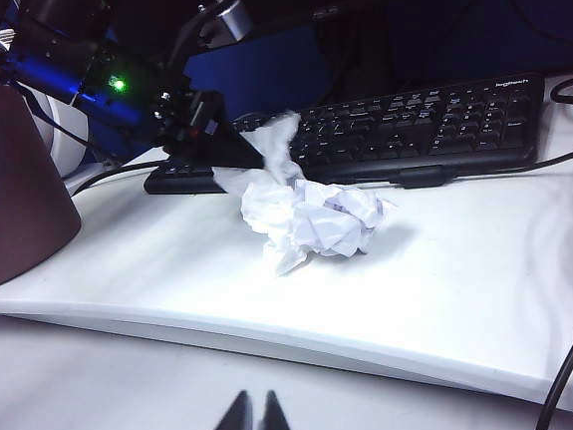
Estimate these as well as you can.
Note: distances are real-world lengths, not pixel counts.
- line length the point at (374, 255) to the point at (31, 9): 0.275 m
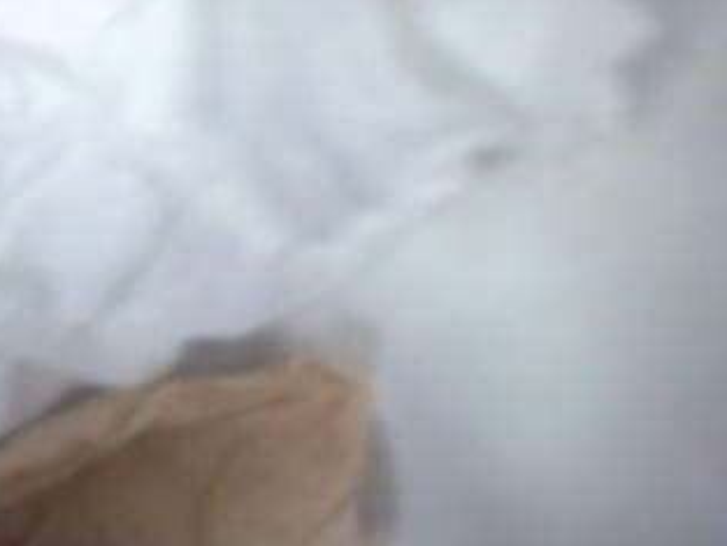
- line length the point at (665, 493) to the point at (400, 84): 0.045 m
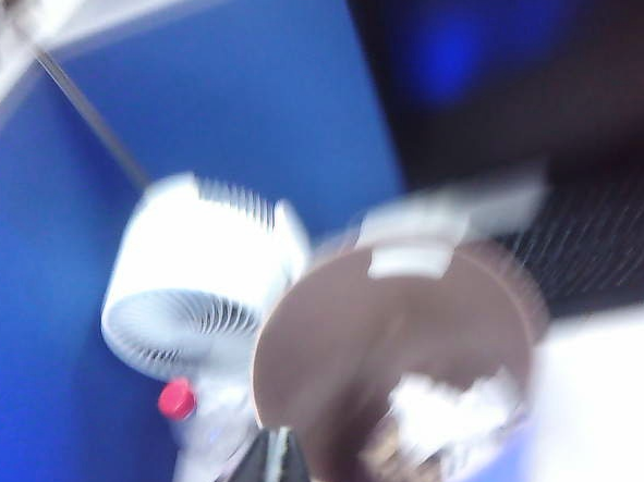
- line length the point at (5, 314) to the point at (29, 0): 0.455 m
